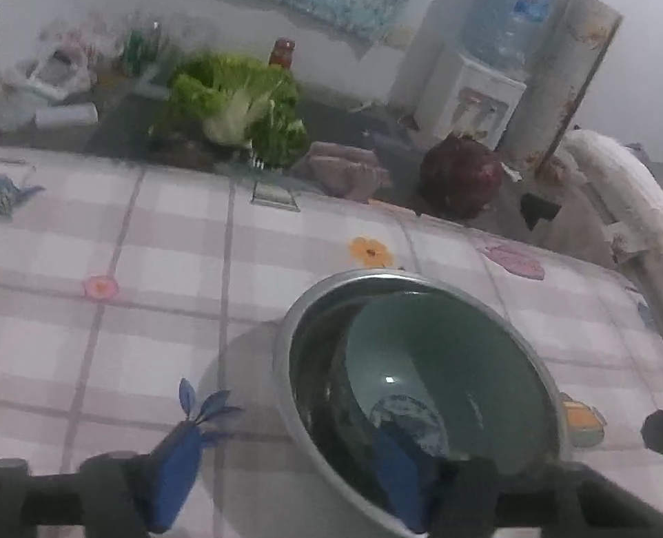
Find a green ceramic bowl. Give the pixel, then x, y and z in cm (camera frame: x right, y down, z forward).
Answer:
[464,366], at (7.4, 5.3, 27.6)

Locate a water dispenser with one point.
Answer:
[484,56]

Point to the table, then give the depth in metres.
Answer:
(9, 311), 0.249 metres

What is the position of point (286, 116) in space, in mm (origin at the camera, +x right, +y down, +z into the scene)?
(-46, -162, 529)

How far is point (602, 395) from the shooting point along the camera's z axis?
0.365 meters

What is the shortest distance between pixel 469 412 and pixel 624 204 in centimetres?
51.3

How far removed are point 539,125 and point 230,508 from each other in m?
2.006

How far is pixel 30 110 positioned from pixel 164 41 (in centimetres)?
53.8

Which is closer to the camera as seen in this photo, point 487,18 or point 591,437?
point 591,437

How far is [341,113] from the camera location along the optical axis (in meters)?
0.731

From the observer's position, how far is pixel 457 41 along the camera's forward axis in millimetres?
1753

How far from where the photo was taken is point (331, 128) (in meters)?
0.681

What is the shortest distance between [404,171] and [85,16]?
1.647 meters

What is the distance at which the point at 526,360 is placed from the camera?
0.272m

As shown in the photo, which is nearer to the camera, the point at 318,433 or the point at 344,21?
the point at 318,433

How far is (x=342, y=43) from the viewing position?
1862mm

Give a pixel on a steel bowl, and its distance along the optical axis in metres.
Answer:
(312, 415), 0.215 metres

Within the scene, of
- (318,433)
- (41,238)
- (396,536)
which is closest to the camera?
(396,536)

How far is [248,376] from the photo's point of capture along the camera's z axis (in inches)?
10.79

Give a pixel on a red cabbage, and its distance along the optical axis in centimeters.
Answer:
(464,173), 56.4 centimeters

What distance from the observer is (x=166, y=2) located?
1694 mm

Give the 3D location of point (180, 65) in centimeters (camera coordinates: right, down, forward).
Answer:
(-15.7, -22.2, 50.8)
